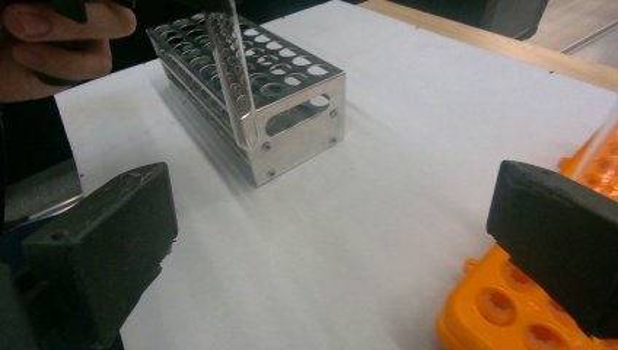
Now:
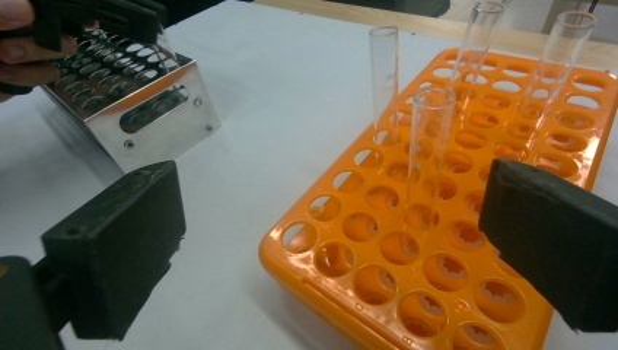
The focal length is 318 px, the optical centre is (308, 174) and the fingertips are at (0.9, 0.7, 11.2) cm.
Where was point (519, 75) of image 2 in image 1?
out of view
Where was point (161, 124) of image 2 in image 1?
[297, 130]
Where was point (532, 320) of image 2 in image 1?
out of view
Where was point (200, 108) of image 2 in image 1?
[333, 120]
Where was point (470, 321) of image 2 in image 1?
out of view
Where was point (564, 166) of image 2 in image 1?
out of view
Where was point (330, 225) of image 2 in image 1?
[531, 300]
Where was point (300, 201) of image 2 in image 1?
[487, 263]
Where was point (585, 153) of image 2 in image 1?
out of view
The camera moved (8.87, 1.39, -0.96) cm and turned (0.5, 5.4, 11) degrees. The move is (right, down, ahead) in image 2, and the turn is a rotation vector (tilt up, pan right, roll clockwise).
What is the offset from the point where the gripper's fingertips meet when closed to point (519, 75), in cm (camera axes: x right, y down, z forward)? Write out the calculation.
Same point in image 1: out of view, so can't triangulate
Estimated depth ≈ 24.5 cm
Right of the camera ≈ 16.4 cm
Down from the camera ≈ -7.8 cm
From the fingertips = (right, down, depth) - fingertips = (16.4, -7.8, 24.5) - (0.9, 0.7, 11.2) = (15.5, -8.5, 13.3) cm
Is that point where the fingertips would close? no
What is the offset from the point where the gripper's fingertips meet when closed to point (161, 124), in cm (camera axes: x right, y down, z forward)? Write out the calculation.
Same point in image 1: (297, 130)
Lens distortion: small
With the camera's turn undone = (297, 130) rotated by (-0.5, -5.4, -11) degrees = (259, 138)
Disparity in x = 259 - 161 = 98 px
Pixels from centre = 259 - 308 = -49 px
Depth = (focal length * move right - pixels from centre * move ahead) / disparity = (318 * 8.87 - (-49) * (-0.96)) / 98 = (2820.66 - 47.04) / 98 = 2773.62 / 98 = 28.3 cm
Right of the camera = (x - centre x) * depth / focal length = (161 - 308) * 28.3 / 318 = -13.1 cm
Down from the camera = (y - centre y) * depth / focal length = (124 - 174) * 28.3 / 318 = -4.4 cm
From the fingertips = (right, down, depth) - fingertips = (-13.1, -4.4, 28.3) - (0.9, 0.7, 11.2) = (-14.0, -5.1, 17.1) cm
Is that point where the fingertips would close? no
